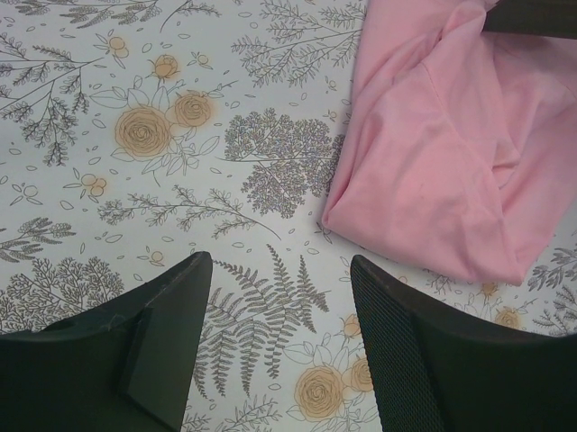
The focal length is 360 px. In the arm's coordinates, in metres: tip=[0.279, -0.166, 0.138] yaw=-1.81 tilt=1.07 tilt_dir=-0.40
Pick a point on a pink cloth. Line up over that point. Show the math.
Pink cloth: pixel (455, 180)
Going straight down, the gripper lands at: (235, 269)
Error right in the picture ≈ 0.162 m
Error up in the picture ≈ 0.068 m
Picture right, in the arm's axes = (cos(yaw), sin(yaw)) = (cos(-1.81), sin(-1.81)) = (-0.237, -0.972)
Picture up, in the arm's axes = (-sin(yaw), cos(yaw)) = (0.972, -0.237)
Move = error right × picture right + error up × picture up = 0.162 × (-0.237, -0.972) + 0.068 × (0.972, -0.237) = (0.028, -0.174) m
Target = tip + move = (0.279, -0.166) + (0.028, -0.174) = (0.307, -0.340) m
Length of the move = √(0.028² + (-0.174)²) = 0.176 m
Lined up already (within 0.02 m)? 0.176 ≥ 0.02, so no
